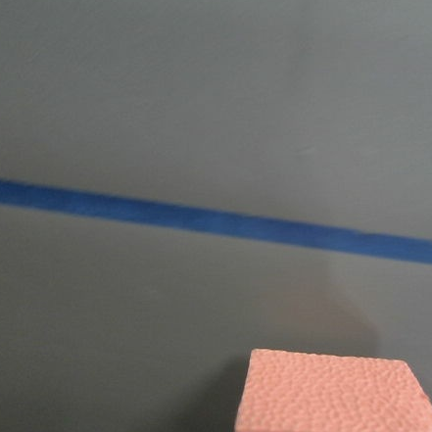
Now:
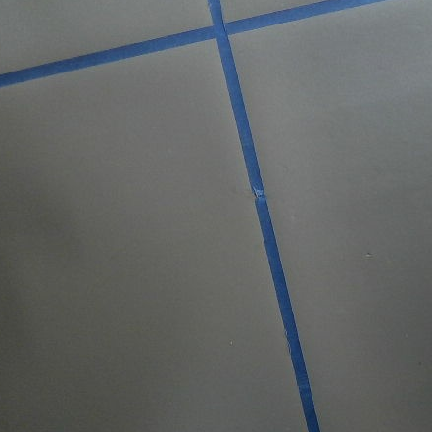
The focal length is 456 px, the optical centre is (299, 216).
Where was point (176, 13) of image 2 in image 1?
out of view
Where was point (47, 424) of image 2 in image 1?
out of view
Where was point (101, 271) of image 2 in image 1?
out of view
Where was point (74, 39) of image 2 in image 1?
out of view
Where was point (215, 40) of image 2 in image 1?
out of view
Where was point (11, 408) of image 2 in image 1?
out of view
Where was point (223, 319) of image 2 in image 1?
out of view
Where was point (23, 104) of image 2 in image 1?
out of view
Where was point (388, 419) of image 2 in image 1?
out of view
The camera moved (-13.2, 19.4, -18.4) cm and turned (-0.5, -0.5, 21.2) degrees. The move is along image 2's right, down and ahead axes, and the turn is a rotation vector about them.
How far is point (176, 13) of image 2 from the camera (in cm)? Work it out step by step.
Match in image 1: out of view, so can't triangulate
Depth by eye ≈ 35.6 cm
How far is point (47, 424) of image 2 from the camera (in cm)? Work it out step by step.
Match in image 1: out of view, so can't triangulate
Depth by eye ≈ 37.1 cm
